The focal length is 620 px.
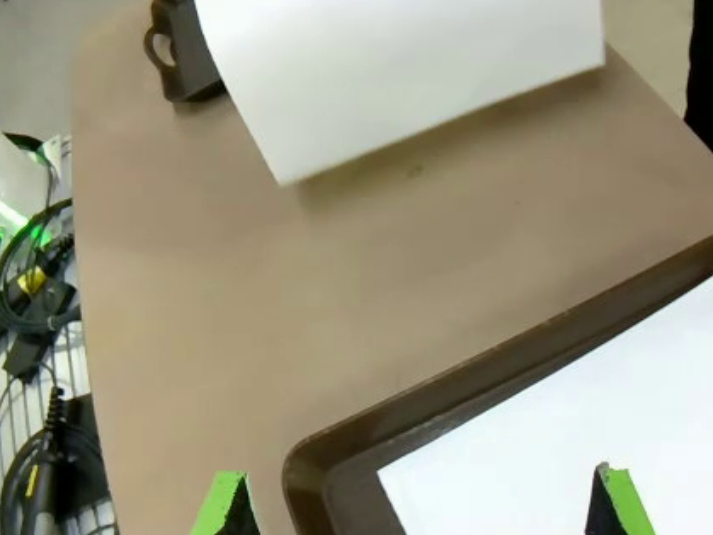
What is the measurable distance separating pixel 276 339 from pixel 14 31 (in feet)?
11.02

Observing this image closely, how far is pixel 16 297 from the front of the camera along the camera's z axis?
0.80 m

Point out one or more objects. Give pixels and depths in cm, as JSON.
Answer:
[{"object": "paper", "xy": [637, 433], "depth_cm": 37.6}, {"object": "floor", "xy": [33, 7], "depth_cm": 298.8}]

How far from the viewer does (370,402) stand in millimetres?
451

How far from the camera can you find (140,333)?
548 millimetres

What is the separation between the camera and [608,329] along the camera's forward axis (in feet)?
1.37

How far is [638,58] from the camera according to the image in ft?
5.47

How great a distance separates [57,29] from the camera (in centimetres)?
272.5

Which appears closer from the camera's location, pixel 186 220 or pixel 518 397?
pixel 518 397

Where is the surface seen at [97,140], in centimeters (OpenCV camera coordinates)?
(-32.5, -15.9, 71.3)

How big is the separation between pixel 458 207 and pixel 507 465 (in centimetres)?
22.2

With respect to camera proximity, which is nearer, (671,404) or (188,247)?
(671,404)

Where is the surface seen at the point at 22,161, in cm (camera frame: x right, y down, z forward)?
(-51.6, -16.6, 84.4)

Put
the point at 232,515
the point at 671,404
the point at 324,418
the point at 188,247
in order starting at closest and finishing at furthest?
the point at 232,515
the point at 671,404
the point at 324,418
the point at 188,247

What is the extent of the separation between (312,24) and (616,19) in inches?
68.43

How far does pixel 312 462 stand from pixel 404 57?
298 millimetres

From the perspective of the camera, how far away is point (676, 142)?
1.586 ft

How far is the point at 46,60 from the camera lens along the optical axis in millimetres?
2586
